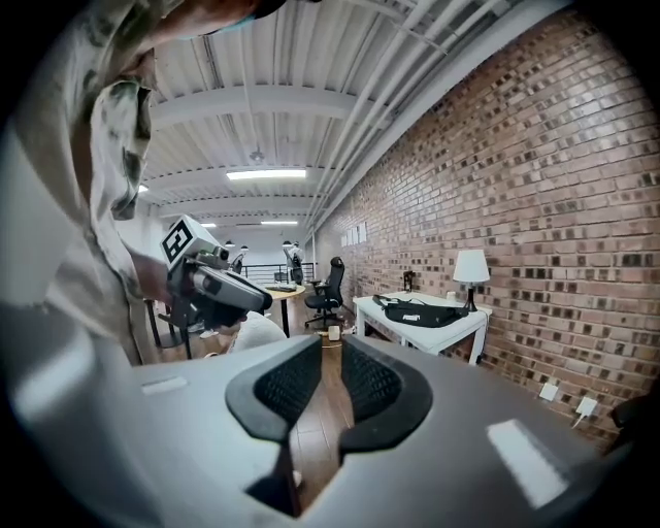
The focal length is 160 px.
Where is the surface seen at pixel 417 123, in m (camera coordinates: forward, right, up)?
(1.084, 0.796, 1.283)

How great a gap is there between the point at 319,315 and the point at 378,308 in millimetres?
1863

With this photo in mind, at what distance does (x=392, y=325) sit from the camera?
2.434 feet

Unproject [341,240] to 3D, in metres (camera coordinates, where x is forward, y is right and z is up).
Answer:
(3.419, 0.196, 0.394)

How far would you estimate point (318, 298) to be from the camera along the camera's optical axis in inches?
96.62

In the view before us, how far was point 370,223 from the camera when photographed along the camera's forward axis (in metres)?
2.152

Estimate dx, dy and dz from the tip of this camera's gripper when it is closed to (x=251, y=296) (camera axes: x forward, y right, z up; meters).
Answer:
(0.077, -0.099, 0.004)

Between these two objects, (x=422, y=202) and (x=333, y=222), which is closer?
(x=422, y=202)

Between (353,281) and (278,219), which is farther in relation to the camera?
(278,219)

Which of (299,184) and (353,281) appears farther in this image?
(299,184)

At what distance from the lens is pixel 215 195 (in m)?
3.637

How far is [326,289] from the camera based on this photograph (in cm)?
232.9

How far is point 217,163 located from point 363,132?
2.729 meters

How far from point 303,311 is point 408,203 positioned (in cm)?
280.6

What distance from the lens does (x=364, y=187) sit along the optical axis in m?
2.267

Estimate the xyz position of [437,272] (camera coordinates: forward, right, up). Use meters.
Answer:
(1.101, 0.835, -0.114)

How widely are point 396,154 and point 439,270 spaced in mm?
1314

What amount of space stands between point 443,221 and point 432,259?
0.322 m

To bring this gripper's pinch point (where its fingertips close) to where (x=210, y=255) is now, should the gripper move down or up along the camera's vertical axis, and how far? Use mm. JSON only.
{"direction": "up", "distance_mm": 58}

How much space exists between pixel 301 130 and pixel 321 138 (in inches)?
13.79

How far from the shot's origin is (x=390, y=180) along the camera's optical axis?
1.629 meters

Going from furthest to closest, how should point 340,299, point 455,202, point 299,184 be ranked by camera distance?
1. point 299,184
2. point 340,299
3. point 455,202

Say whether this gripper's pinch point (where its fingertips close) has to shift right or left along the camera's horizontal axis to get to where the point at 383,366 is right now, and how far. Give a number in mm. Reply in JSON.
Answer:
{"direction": "right", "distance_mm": 32}

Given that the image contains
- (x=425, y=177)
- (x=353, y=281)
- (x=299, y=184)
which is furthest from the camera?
(x=299, y=184)

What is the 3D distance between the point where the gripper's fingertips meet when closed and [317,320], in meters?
2.575

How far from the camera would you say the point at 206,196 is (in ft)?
11.793

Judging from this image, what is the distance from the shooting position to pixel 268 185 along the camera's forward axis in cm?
356.9
